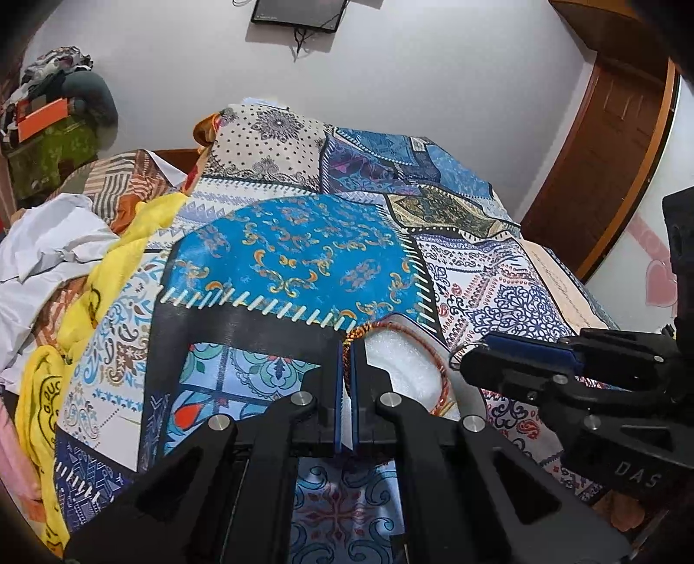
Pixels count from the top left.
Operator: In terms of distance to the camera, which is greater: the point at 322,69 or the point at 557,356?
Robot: The point at 322,69.
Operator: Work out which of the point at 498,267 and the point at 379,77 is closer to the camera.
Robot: The point at 498,267.
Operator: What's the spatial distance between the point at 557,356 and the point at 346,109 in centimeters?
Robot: Roughly 145 cm.
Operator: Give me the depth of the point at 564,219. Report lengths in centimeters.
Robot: Roughly 149 cm.
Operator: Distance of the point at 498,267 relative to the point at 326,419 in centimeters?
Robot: Roughly 28 cm.
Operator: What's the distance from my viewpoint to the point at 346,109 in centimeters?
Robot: Roughly 120 cm.
